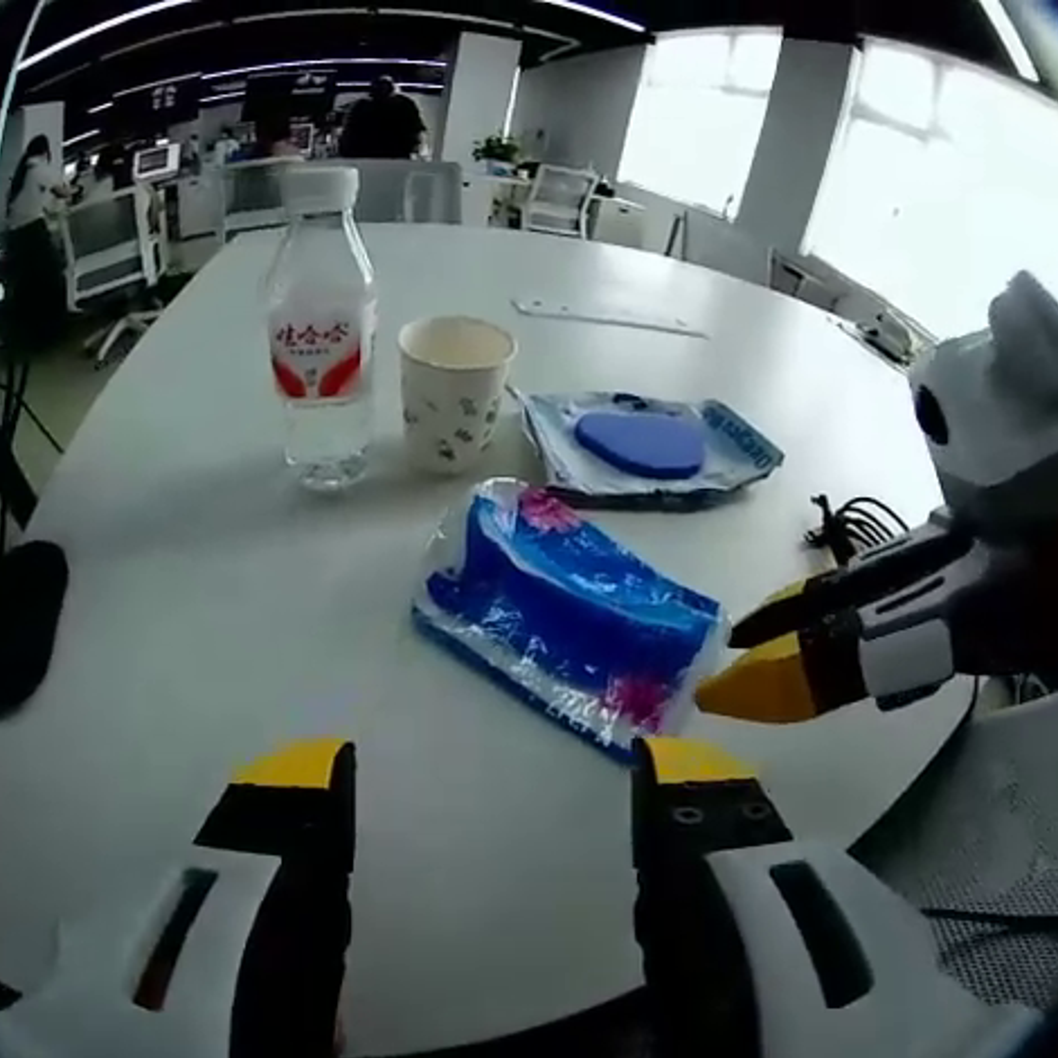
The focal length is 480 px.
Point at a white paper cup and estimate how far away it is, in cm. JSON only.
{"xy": [451, 377], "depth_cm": 22.8}
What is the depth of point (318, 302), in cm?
18.4
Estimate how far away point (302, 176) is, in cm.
14.9
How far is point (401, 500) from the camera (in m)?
0.27
